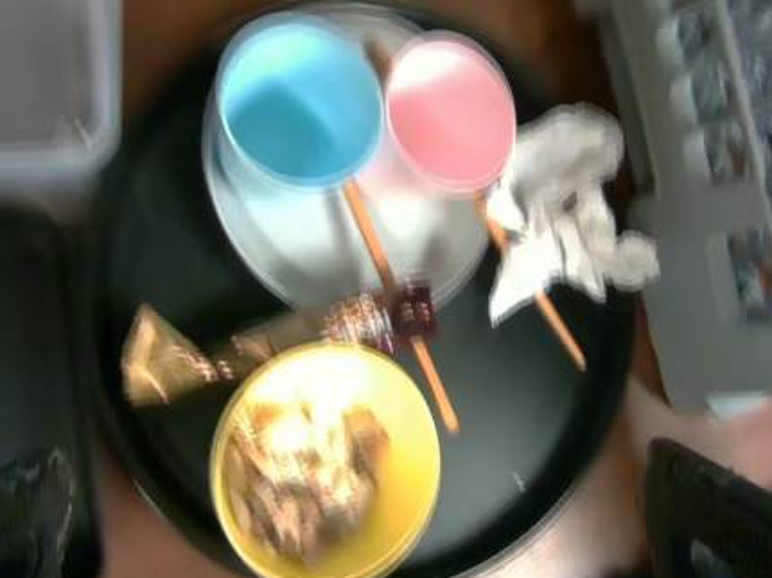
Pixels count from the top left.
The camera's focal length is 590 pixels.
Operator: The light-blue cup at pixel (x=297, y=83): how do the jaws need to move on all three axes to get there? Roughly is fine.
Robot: 3cm left, 3cm up and 23cm forward in the gripper frame.
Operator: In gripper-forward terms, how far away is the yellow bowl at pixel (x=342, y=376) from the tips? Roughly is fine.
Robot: About 19cm.
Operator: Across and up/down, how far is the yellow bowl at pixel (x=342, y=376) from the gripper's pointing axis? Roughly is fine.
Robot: To center the yellow bowl at pixel (x=342, y=376) on the tool axis, the gripper moves 1cm left and 12cm down.
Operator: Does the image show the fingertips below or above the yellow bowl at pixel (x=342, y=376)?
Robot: In the image, the fingertips are below the yellow bowl at pixel (x=342, y=376).
